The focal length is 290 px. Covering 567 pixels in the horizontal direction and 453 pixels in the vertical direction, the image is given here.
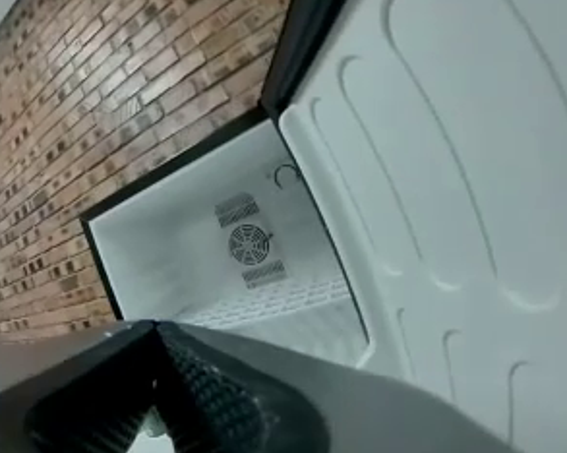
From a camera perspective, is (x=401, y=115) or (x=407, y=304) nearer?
(x=401, y=115)

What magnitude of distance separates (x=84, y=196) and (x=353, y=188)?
0.908m

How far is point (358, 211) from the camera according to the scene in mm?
257

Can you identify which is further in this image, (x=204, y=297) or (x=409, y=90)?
(x=204, y=297)

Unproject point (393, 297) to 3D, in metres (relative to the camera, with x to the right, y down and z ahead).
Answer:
(0.093, 0.059, 0.261)

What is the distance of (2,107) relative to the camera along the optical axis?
809 millimetres

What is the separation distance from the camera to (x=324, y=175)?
0.864 ft

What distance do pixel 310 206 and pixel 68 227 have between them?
849mm

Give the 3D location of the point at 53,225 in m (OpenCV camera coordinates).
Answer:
(-0.838, 0.023, 0.864)

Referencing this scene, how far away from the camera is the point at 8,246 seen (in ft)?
3.094

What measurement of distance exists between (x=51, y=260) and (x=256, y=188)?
0.916m

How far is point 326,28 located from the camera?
15.6cm

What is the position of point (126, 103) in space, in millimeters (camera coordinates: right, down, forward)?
(-444, -367, 729)

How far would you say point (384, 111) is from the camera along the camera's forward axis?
6.60 inches

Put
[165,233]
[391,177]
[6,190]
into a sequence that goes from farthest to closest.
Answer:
[6,190], [165,233], [391,177]

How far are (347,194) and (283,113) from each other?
90 millimetres

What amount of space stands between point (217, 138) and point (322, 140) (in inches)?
6.35

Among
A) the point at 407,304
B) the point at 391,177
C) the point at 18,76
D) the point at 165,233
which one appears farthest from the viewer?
the point at 18,76

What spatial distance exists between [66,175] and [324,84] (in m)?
0.986

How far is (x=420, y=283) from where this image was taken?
0.718 ft

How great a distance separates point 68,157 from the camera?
797 millimetres

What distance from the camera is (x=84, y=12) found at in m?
0.679
